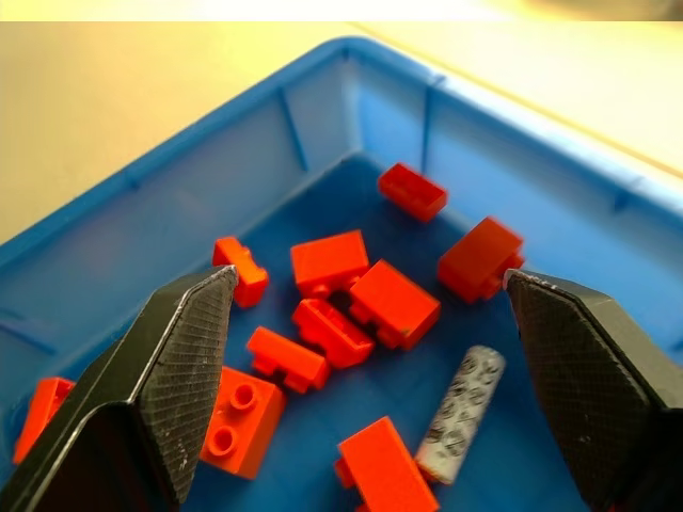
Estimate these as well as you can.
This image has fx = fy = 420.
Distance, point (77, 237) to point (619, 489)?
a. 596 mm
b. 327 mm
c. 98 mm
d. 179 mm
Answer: d
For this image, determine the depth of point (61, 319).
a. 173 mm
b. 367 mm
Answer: a
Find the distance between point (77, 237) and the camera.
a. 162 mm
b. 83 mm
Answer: a
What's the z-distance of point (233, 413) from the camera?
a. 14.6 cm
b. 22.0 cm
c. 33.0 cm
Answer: a
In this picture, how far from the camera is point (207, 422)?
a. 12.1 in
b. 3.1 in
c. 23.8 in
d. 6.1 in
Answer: b
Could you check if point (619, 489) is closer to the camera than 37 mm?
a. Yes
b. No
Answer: b
